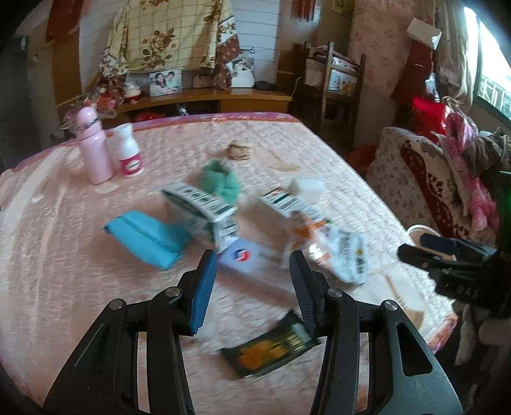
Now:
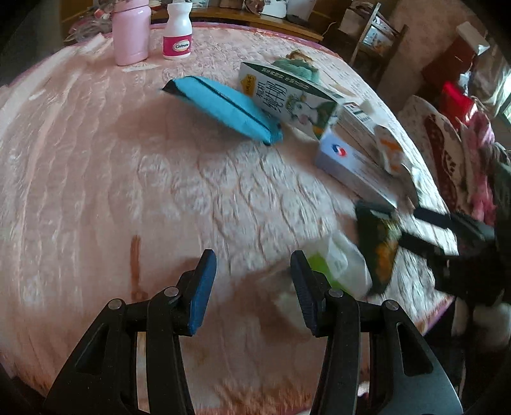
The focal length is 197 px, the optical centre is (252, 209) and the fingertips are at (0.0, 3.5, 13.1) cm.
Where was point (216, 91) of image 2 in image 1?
[136, 227]
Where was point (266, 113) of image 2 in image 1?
[179, 234]
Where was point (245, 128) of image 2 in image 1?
[150, 259]
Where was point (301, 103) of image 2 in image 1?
[196, 224]
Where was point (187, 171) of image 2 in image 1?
[129, 287]
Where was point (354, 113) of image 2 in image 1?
[274, 202]
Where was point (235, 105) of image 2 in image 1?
[150, 236]
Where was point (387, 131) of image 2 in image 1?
[301, 214]
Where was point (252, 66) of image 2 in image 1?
[165, 193]
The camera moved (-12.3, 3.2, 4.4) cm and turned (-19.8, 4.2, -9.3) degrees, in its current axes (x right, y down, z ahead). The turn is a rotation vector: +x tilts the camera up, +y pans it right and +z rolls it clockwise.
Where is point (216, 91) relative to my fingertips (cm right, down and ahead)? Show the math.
Match in image 1: (136, 227)
Lens distortion: too large to triangulate
Estimated depth ≈ 15.2 cm
Right of the camera ≈ -3.3 cm
Down from the camera ≈ -10.5 cm
Offset = (right, down, depth) - fingertips = (-3.3, -10.5, 15.2) - (0.0, 3.5, 13.1) = (-3.3, -14.0, 2.1) cm
Between the fingers? no
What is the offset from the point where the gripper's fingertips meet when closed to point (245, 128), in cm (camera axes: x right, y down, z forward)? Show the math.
Match in image 1: (150, 259)
Lens distortion: too large to triangulate
Estimated depth ≈ 14.4 cm
Right of the camera ≈ -0.6 cm
Down from the camera ≈ -6.2 cm
Offset = (right, down, depth) - fingertips = (-0.6, -6.2, 14.4) - (0.0, 3.5, 13.1) = (-0.6, -9.7, 1.3) cm
Between the fingers? no
